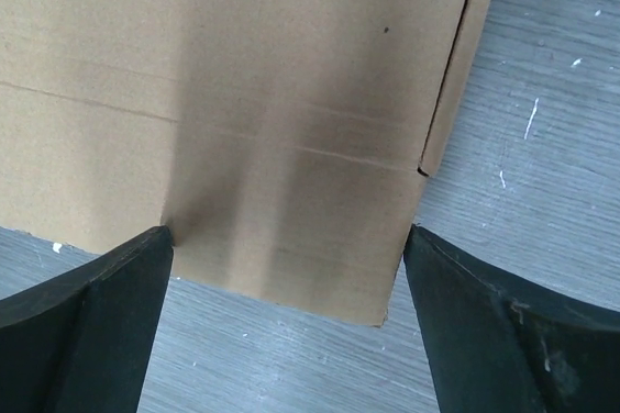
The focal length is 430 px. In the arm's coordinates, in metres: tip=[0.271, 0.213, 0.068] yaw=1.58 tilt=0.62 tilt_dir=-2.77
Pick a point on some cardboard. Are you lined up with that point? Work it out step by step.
Cardboard: at (237, 79)
Spot straight below the gripper: (283, 232)
Offset right in the picture ≈ -0.011 m
Offset up in the picture ≈ 0.053 m
Picture right, in the arm's axes = (cos(yaw), sin(yaw)) = (cos(1.58), sin(1.58)) = (-0.009, 1.000)
Picture up, in the arm's axes = (-sin(yaw), cos(yaw)) = (-1.000, -0.009)
Move = offset right * picture right + offset up * picture up = -0.011 * (-0.009, 1.000) + 0.053 * (-1.000, -0.009) = (-0.053, -0.011) m
Goal = tip + move = (0.271, 0.213) + (-0.053, -0.011) = (0.218, 0.202) m
Length of the move = sqrt((-0.053)^2 + (-0.011)^2) = 0.054 m
Lined up (within 0.02 m)? 0.054 >= 0.02, so no
